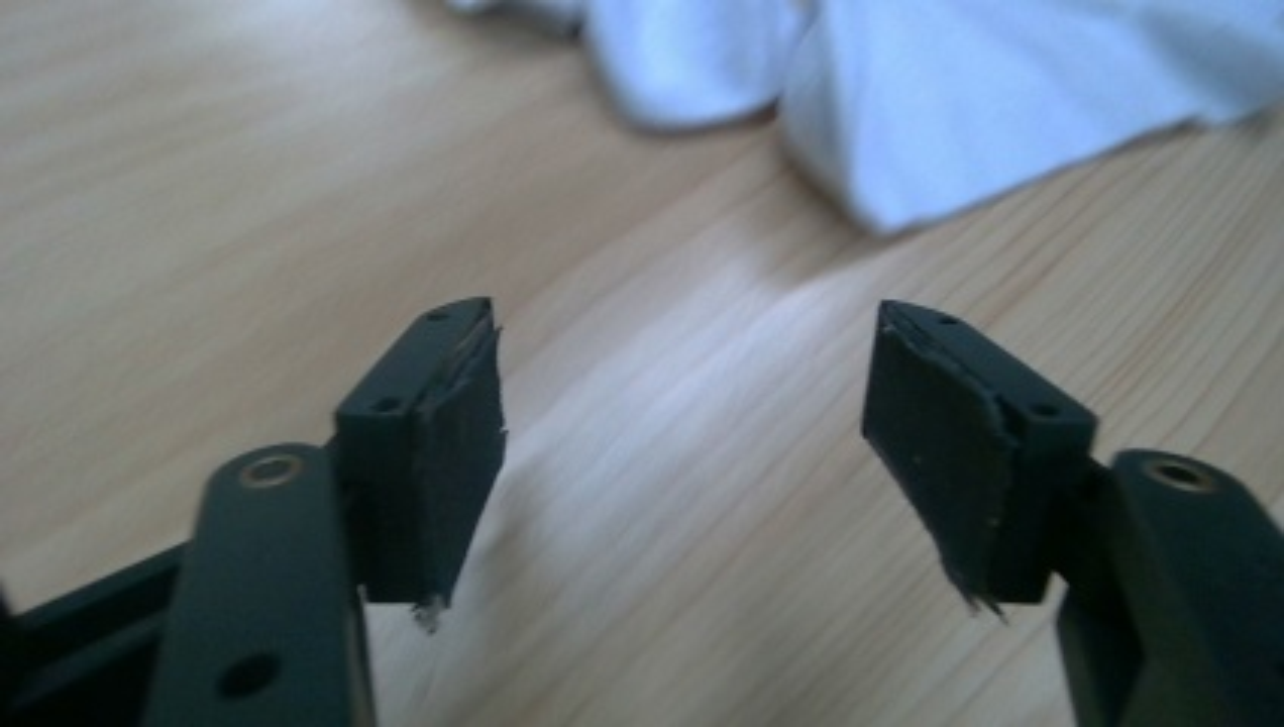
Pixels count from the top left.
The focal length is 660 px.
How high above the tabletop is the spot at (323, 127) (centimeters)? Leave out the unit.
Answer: 0.0
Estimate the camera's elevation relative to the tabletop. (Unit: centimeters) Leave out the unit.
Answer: 13.1
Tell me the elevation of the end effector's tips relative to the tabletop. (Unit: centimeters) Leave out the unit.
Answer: 3.0
